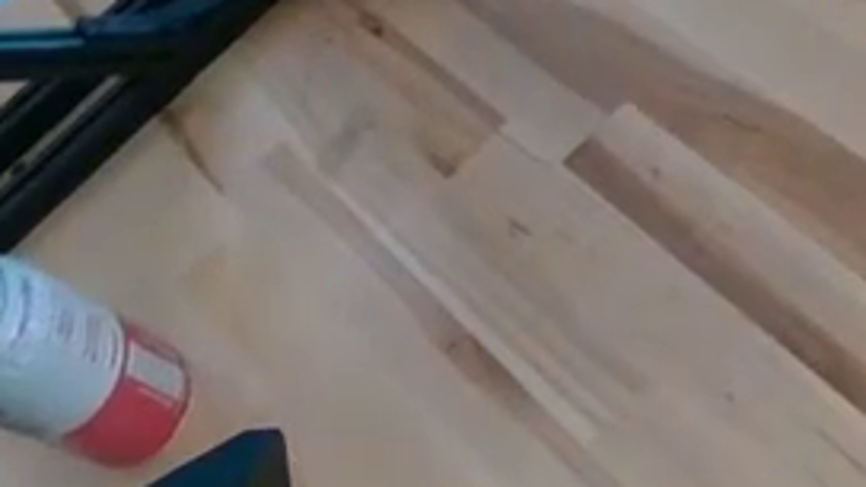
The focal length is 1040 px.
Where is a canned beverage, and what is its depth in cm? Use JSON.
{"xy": [14, 348], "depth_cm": 40.4}
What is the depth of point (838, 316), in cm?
42.8
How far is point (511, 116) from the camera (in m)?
0.521
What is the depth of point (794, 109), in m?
0.474
